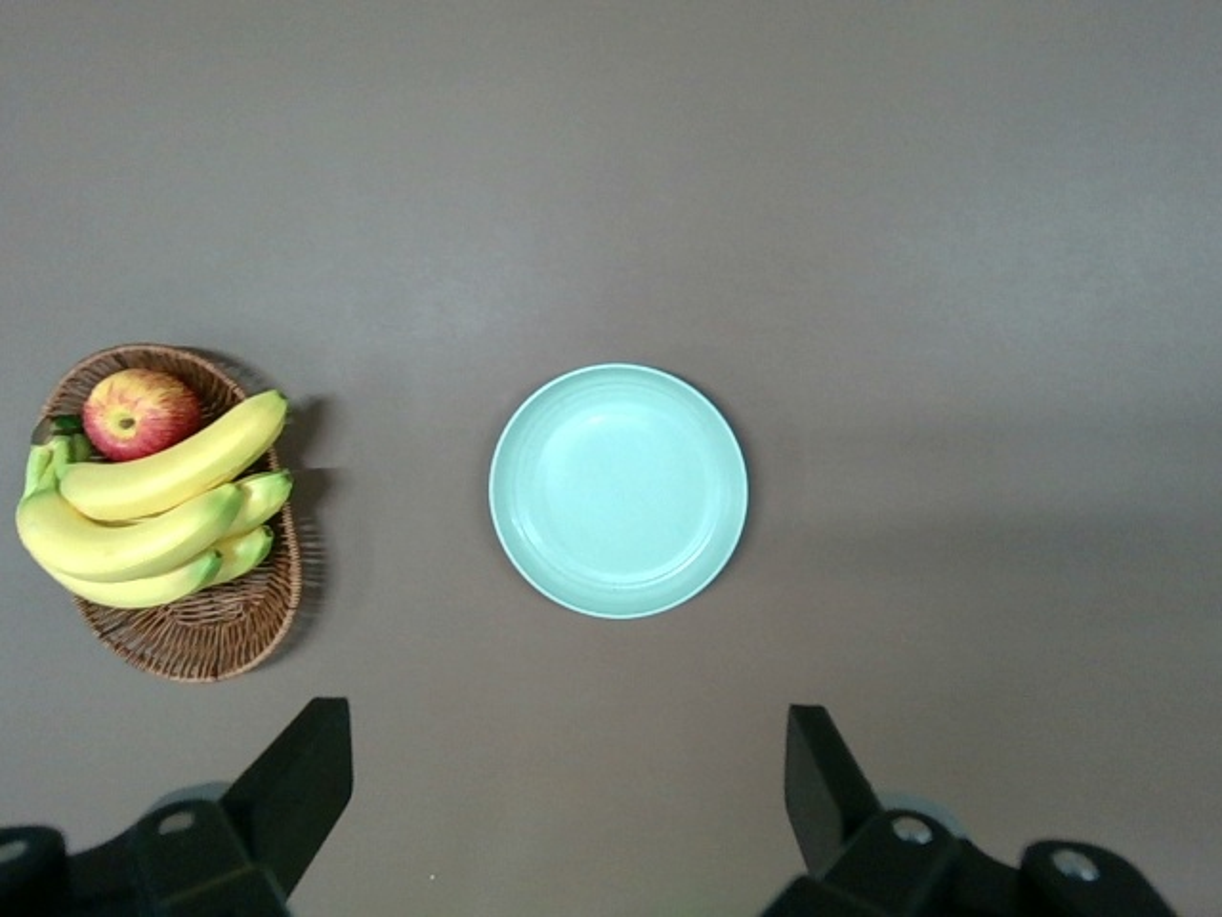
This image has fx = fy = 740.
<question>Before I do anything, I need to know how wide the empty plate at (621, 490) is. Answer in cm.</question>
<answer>Somewhere near 20.1 cm.</answer>
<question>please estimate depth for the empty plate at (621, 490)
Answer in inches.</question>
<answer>Roughly 23.3 in from the viewpoint.</answer>
